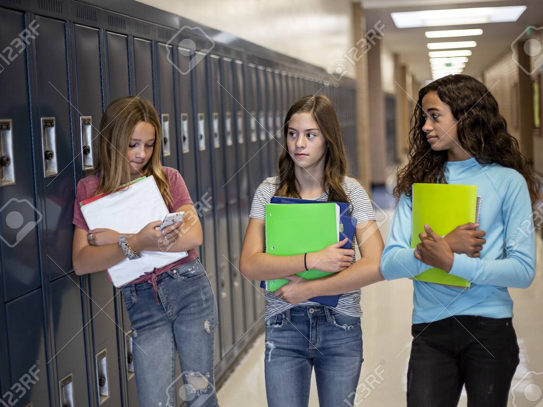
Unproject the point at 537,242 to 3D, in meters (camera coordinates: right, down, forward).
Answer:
(3.27, 0.48, 7.43)

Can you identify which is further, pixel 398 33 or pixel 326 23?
pixel 398 33

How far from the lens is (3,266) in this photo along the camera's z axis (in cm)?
180

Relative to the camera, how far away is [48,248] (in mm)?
2041

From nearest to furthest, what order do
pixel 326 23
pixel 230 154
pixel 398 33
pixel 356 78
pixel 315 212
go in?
pixel 315 212, pixel 230 154, pixel 326 23, pixel 356 78, pixel 398 33

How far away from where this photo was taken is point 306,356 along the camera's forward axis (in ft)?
6.00

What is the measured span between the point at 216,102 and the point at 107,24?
4.67ft

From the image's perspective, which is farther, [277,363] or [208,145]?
[208,145]

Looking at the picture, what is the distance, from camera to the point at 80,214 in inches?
81.6

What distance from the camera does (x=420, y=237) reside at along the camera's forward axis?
5.61ft

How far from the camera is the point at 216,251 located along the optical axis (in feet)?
12.4

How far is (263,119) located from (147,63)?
210 centimetres

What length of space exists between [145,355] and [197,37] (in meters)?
2.05

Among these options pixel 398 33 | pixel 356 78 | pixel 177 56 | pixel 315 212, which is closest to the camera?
pixel 315 212

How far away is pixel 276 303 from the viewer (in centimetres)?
185

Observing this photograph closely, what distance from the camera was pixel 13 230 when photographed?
1843 mm

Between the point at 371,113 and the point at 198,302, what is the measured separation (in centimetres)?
1417

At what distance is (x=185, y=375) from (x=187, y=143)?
151 cm

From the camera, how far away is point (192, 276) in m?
2.13

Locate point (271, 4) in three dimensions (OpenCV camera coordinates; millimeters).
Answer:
(-4, -1717, 5230)

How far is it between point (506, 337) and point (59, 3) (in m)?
1.81

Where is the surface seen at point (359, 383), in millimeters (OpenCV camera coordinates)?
(528, 1080, 3634)

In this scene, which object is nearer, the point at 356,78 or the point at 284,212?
the point at 284,212
